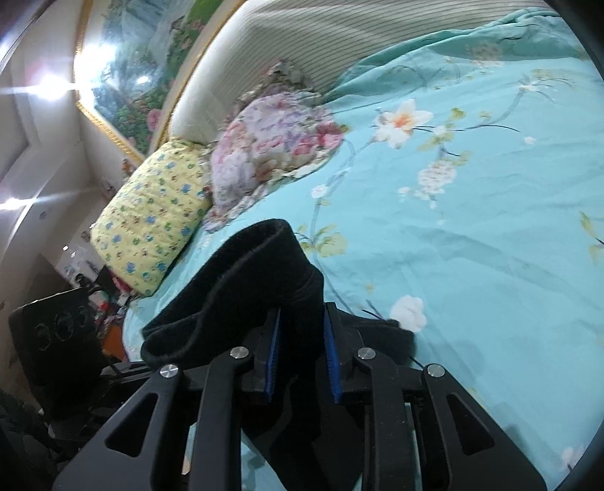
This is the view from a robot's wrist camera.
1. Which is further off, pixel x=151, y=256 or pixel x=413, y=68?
Pixel x=151, y=256.
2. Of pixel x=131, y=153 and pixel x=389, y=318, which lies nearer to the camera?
Pixel x=389, y=318.
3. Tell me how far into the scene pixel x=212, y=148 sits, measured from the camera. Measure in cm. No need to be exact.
Approximately 64 cm.
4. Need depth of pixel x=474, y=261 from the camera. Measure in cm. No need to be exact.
Approximately 12 cm.
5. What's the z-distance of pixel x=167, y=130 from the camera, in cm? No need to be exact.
Approximately 99 cm.
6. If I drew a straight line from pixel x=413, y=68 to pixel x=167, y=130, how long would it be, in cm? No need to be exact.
Approximately 121 cm.
